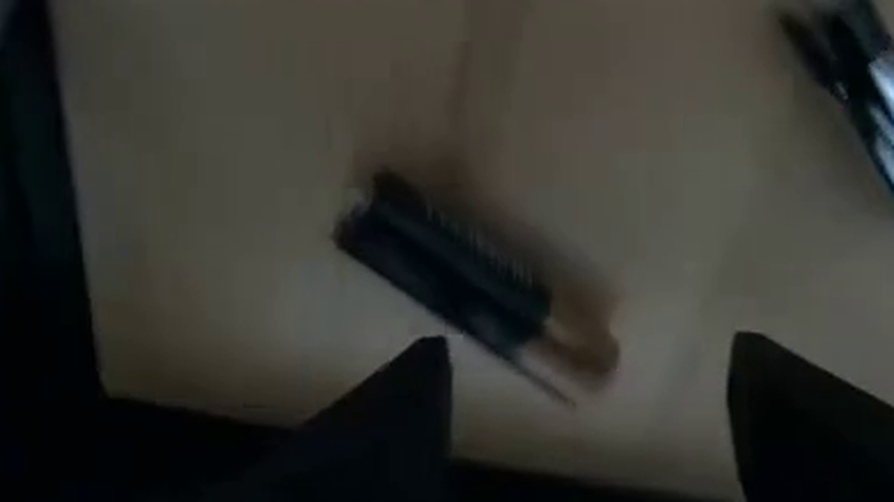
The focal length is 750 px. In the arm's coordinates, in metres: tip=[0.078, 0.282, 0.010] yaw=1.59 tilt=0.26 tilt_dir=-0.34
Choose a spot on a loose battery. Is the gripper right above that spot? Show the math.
Loose battery: at (473, 287)
Going straight down, the gripper lands at: (579, 307)
Error right in the picture: about -0.017 m
Error up in the picture: about 0.005 m
Picture right, in the arm's axes = (cos(yaw), sin(yaw)) = (cos(1.59), sin(1.59)) = (-0.019, 1.000)
Picture up, in the arm's axes = (-sin(yaw), cos(yaw)) = (-1.000, -0.019)
Move = error right * picture right + error up * picture up = -0.017 * (-0.019, 1.000) + 0.005 * (-1.000, -0.019) = (-0.005, -0.017) m
New position = tip + move = (0.078, 0.282) + (-0.005, -0.017) = (0.073, 0.265) m
Length of the move = sqrt((-0.005)^2 + (-0.017)^2) = 0.018 m
Lined up (within 0.02 m)? 0.018 < 0.02, so yes
